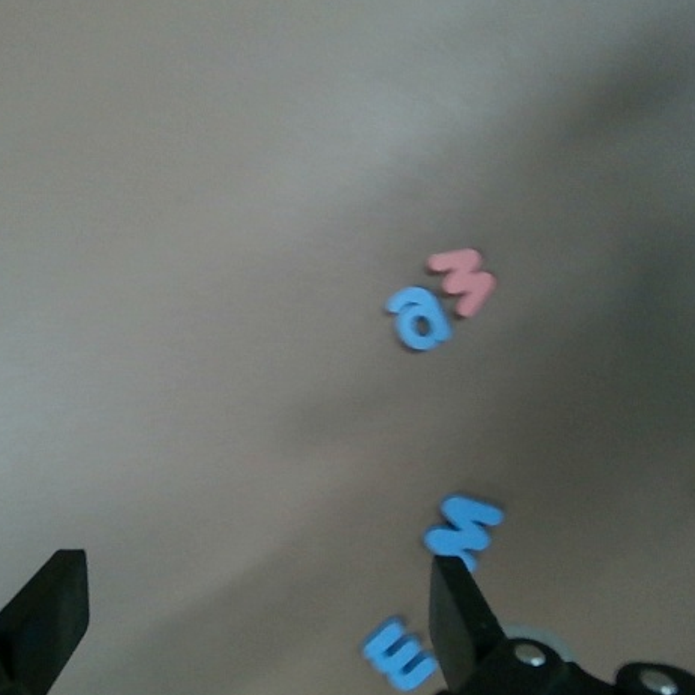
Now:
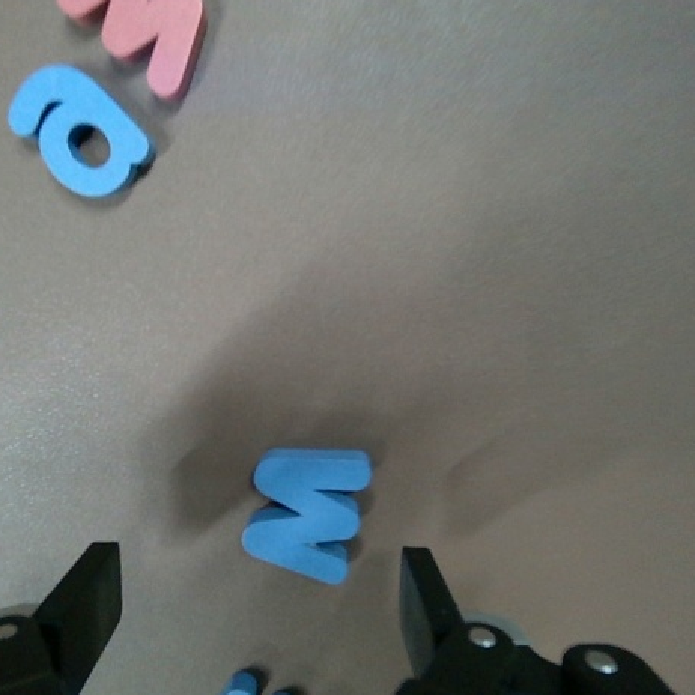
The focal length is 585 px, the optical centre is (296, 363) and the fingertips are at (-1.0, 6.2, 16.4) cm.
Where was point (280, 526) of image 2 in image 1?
[446, 535]
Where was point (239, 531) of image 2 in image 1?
[423, 534]
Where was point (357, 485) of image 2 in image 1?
[493, 522]
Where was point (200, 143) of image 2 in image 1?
[472, 337]
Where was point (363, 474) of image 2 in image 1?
[498, 517]
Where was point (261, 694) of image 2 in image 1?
[404, 630]
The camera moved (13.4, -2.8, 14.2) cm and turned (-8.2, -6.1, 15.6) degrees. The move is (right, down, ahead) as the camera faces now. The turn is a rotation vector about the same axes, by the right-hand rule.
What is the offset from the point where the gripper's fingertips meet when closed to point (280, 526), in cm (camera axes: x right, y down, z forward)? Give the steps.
In image 1: (446, 535)
Lens distortion: small
With the camera's turn undone = (446, 535) rotated by (8.2, 6.1, -15.6) degrees = (539, 398)
Disparity in x = 539 − 280 = 259 px
Pixels from centre = 539 − 296 = 243 px
Depth = (focal length × move right − pixels from centre × move ahead) / disparity = (585 × 13.4 − 243 × 14.2) / 259 = (7839 − 3450.6) / 259 = 4388.4 / 259 = 16.9 cm
Right of the camera = (x − centre x) × depth / focal length = (280 − 296) × 16.9 / 585 = -0.5 cm
Down from the camera = (y − centre y) × depth / focal length = (526 − 363) × 16.9 / 585 = 4.7 cm
Offset = (right, down, depth) − fingertips = (-0.5, 4.7, 16.9) − (-1.0, 6.2, 16.4) = (0.5, -1.5, 0.5) cm
Would the fingertips close on that exact spot? maybe
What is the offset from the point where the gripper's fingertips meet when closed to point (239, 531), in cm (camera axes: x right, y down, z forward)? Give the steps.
In image 1: (423, 534)
Lens distortion: small
With the camera's turn undone = (423, 534) rotated by (8.2, 6.1, -15.6) degrees = (516, 403)
Disparity in x = 516 − 239 = 277 px
Pixels from centre = 516 − 296 = 220 px
Depth = (focal length × move right − pixels from centre × move ahead) / disparity = (585 × 13.4 − 220 × 14.2) / 277 = (7839 − 3124) / 277 = 4715 / 277 = 17.0 cm
Right of the camera = (x − centre x) × depth / focal length = (239 − 296) × 17.0 / 585 = -1.7 cm
Down from the camera = (y − centre y) × depth / focal length = (531 − 363) × 17.0 / 585 = 4.9 cm
Offset = (right, down, depth) − fingertips = (-1.7, 4.9, 17.0) − (-1.0, 6.2, 16.4) = (-0.7, -1.3, 0.6) cm
Would the fingertips close on that exact spot? maybe
